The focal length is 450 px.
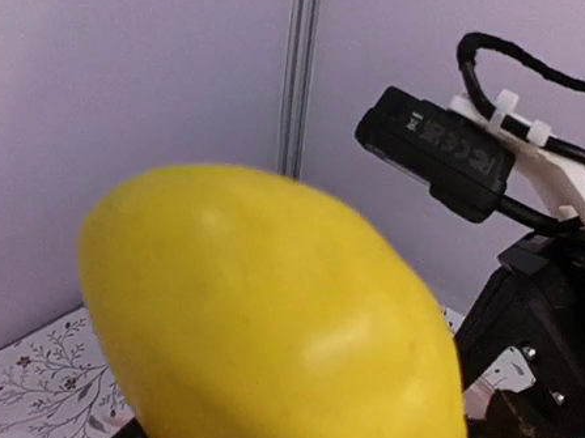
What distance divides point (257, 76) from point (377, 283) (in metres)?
0.634

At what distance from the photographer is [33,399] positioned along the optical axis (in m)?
0.438

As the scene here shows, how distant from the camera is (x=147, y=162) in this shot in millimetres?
574

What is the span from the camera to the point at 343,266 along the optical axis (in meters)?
0.065

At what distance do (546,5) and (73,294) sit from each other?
0.713 meters

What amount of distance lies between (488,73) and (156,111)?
0.429 m

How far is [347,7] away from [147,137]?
34.5 centimetres

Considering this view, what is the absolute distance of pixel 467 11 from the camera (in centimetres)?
49.0

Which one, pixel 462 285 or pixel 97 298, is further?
pixel 462 285

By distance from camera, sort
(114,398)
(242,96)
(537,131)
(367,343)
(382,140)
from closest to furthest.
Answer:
(367,343)
(537,131)
(382,140)
(114,398)
(242,96)

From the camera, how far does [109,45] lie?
0.449 metres

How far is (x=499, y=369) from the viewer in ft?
1.732

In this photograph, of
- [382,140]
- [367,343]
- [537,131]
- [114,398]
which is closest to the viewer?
[367,343]

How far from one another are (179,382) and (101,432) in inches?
18.01

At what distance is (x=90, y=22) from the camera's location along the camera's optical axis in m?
0.418

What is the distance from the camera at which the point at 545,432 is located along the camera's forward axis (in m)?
0.069

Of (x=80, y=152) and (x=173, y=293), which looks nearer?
(x=173, y=293)

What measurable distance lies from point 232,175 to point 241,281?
0.061ft

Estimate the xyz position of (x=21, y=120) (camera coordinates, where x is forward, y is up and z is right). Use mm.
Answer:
(411, 99, -292)

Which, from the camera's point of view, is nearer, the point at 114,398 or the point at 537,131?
the point at 537,131

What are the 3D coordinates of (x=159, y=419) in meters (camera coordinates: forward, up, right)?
(0.068, -0.034, -0.023)

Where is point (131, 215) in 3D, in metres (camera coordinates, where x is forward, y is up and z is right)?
(0.071, 0.000, -0.027)

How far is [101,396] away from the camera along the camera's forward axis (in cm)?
45.9
